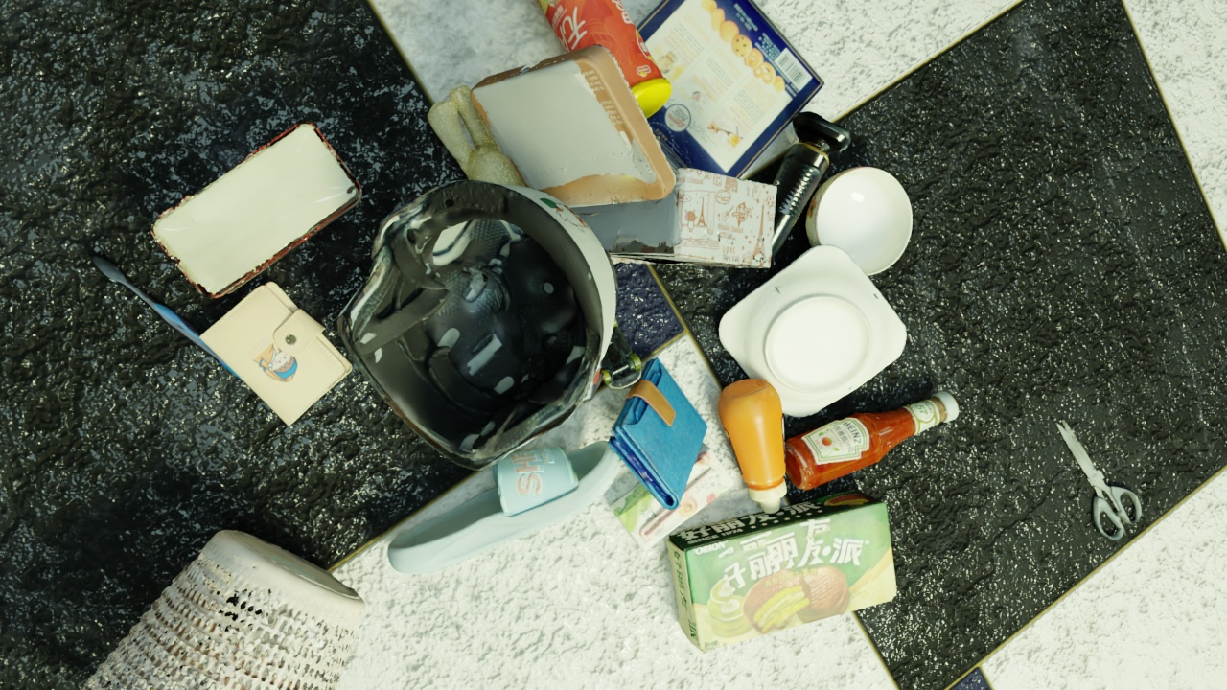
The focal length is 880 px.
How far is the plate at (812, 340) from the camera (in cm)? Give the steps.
Opposite edges: (749, 377), (873, 284)
Real size ≈ 16.3 cm
Apparent size = √((873 − 749)² + (377 − 284)²) = 155 px
Depth = focal length × real size / apparent size = 880 × 16.3 / 155 = 92.5 cm
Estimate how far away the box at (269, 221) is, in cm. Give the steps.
Opposite edges: (176, 265), (338, 156)
Real size ≈ 17.4 cm
Apparent size = √((338 − 176)² + (265 − 156)²) = 195 px
Depth = focal length × real size / apparent size = 880 × 17.4 / 195 = 78.5 cm
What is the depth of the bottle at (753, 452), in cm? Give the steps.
Opposite edges: (734, 382), (777, 510)
Real size ≈ 14.5 cm
Apparent size = √((777 − 734)² + (510 − 382)²) = 135 px
Depth = focal length × real size / apparent size = 880 × 14.5 / 135 = 94.5 cm
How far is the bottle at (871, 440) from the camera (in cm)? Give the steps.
Opposite edges: (786, 470), (956, 402)
Real size ≈ 20.3 cm
Apparent size = √((956 − 786)² + (470 − 402)²) = 183 px
Depth = focal length × real size / apparent size = 880 × 20.3 / 183 = 97.6 cm
